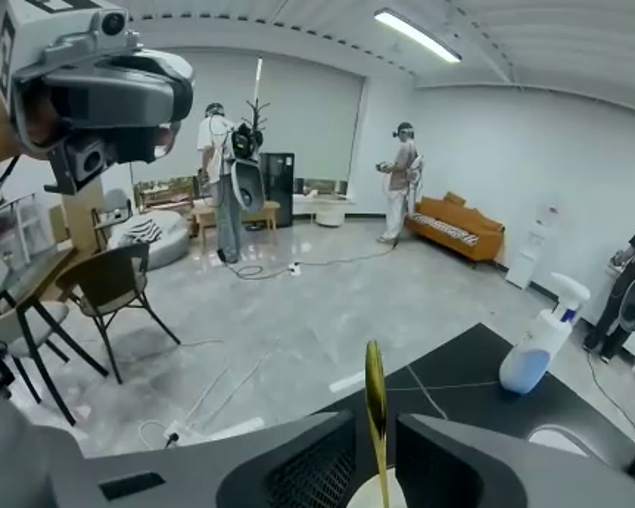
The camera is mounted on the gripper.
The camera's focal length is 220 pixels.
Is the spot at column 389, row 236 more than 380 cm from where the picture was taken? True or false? false
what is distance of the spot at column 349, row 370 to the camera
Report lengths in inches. approx. 42 in
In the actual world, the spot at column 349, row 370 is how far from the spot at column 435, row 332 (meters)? approx. 0.72 m
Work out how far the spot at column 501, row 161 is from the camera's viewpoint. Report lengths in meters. approx. 2.42 m
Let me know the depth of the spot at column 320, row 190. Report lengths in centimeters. approx. 400 cm
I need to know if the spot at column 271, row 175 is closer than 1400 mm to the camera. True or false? false
